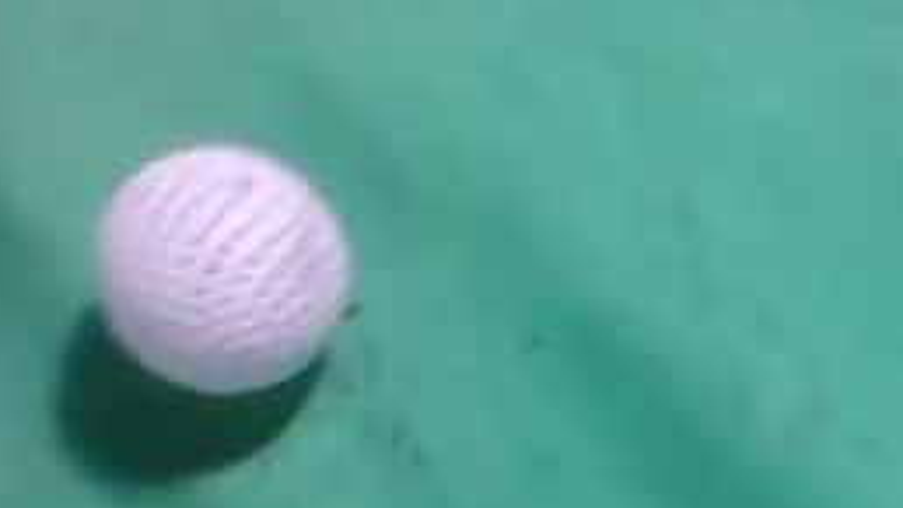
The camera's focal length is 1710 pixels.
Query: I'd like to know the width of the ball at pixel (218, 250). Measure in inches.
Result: about 1.5 in
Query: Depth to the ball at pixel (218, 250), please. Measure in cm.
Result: about 26.8 cm
